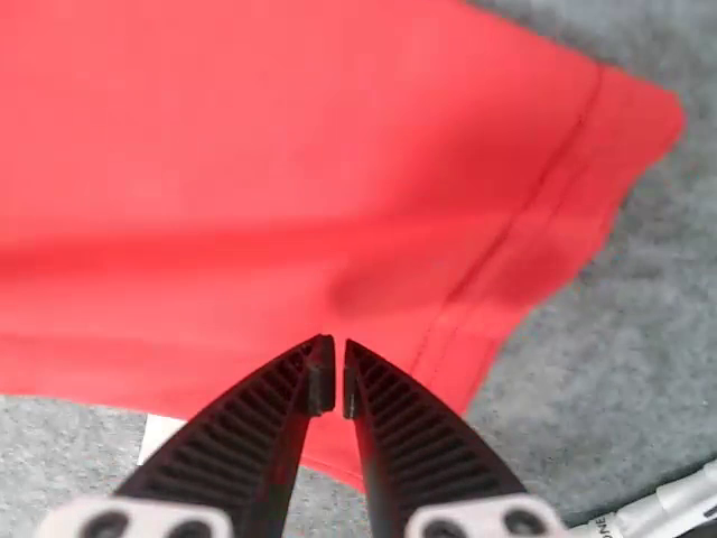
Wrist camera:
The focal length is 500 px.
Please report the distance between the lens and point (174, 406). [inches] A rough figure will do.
7in.

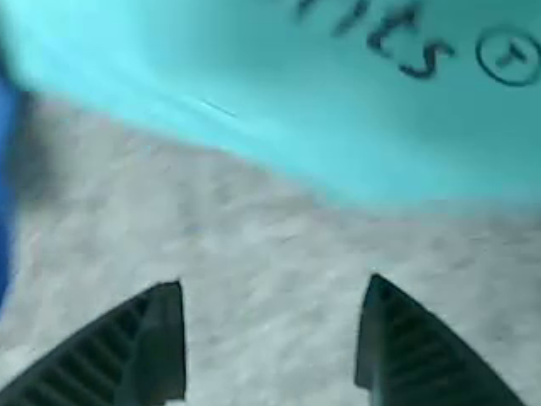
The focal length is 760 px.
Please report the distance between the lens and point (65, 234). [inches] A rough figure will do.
9in.

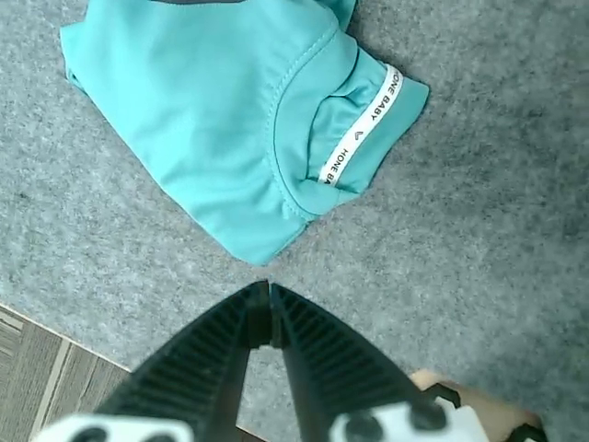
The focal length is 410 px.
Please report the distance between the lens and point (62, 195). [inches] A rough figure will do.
10in.

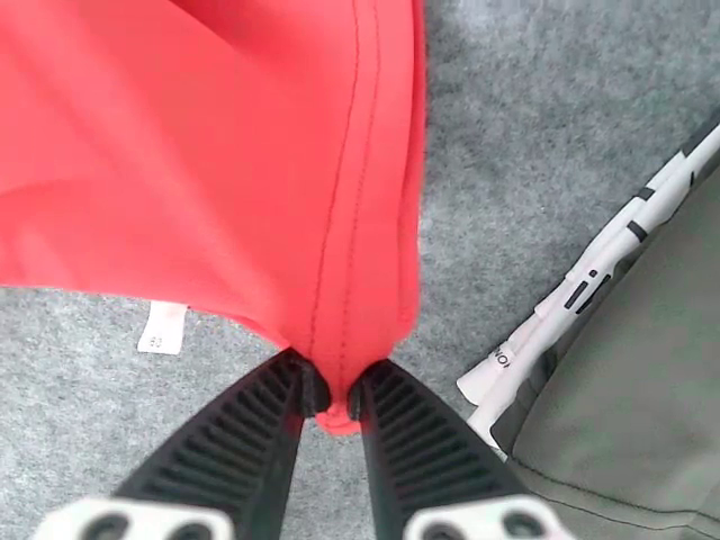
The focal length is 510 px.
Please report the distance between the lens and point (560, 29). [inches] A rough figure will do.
7in.

